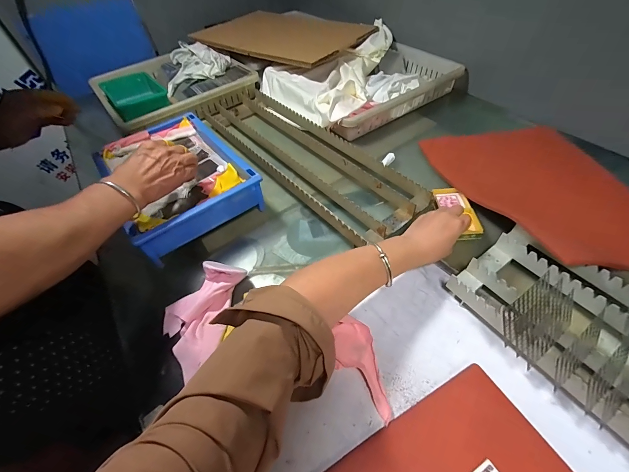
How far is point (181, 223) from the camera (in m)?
0.52
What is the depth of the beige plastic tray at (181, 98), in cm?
86.8
